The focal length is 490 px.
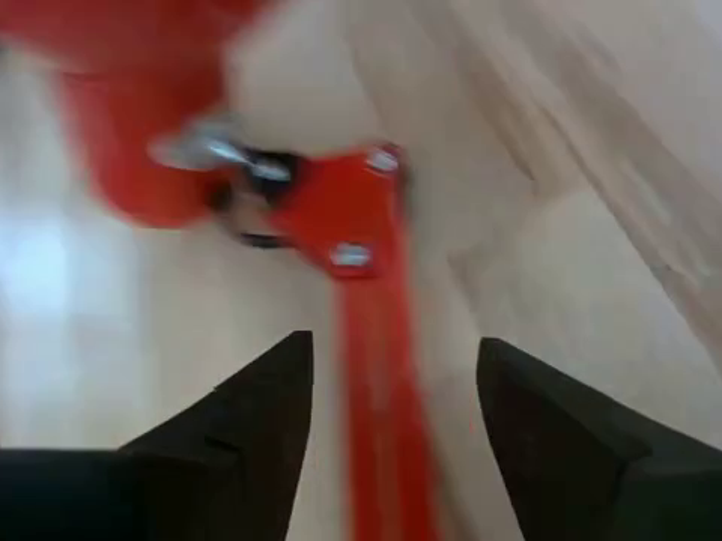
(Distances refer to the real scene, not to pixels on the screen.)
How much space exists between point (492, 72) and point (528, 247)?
0.206 feet

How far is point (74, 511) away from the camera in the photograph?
0.04 meters

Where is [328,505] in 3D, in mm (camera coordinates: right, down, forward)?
(-10, 71, 146)

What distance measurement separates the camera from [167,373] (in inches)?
7.68

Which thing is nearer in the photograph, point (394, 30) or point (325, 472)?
point (325, 472)

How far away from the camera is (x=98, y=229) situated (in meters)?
0.25

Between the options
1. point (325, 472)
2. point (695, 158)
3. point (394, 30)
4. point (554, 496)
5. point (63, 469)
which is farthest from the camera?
point (394, 30)

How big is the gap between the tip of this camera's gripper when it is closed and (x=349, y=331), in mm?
45

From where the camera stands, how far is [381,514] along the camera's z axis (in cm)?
13.5

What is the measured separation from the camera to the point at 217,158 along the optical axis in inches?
6.56

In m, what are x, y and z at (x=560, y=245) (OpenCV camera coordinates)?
(0.055, -0.007, 0.135)

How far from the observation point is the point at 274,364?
0.09 meters

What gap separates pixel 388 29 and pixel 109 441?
0.664 ft

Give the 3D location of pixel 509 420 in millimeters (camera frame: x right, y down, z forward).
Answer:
(27, 27, 88)

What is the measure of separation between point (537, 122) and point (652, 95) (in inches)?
1.19

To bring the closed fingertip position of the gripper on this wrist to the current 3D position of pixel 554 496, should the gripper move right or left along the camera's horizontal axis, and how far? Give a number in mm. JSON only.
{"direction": "right", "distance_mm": 21}

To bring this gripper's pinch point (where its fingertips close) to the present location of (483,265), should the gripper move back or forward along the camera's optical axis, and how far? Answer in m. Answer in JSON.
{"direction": "forward", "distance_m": 0.035}

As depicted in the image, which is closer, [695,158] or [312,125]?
[695,158]

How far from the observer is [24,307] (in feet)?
0.86

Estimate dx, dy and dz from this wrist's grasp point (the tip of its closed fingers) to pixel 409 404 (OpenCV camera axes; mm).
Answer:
(6, 19, 31)

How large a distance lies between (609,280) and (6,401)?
28.2 cm

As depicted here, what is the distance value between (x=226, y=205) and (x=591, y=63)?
14.1 cm

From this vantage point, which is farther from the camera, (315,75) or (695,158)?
(315,75)

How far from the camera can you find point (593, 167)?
13.7 cm

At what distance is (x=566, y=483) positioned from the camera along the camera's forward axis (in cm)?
7.0

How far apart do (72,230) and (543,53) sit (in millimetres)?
243

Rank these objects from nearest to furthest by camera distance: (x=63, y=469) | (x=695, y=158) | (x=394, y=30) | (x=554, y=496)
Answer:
(x=63, y=469), (x=554, y=496), (x=695, y=158), (x=394, y=30)
